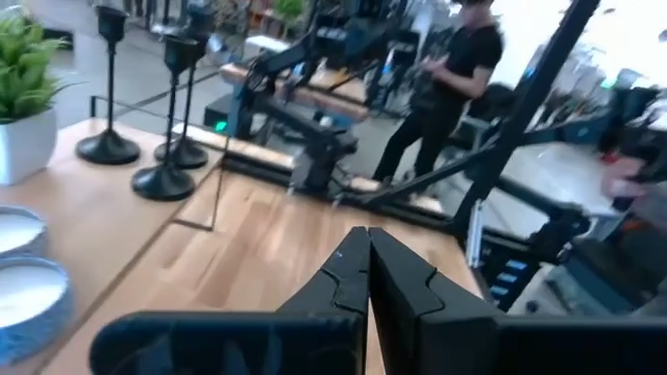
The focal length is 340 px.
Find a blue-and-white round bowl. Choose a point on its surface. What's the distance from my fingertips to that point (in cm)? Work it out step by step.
Where the fingertips would meet: at (367, 249), depth ~ 11.0 cm
Blue-and-white round bowl: at (35, 291), depth ~ 21.2 cm
Ahead = object depth - fingertip depth = 21.2 - 11.0 = 10.2 cm
Right of the fingertips ~ -20.1 cm
Down from the fingertips ~ 4.5 cm
Distance = sqrt(ahead**2 + right**2 + down**2) = sqrt(10.2**2 + (-20.1)**2 + 4.5**2) = 23.0 cm
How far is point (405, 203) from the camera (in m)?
0.89
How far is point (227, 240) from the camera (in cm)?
58.7
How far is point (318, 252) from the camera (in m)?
0.63
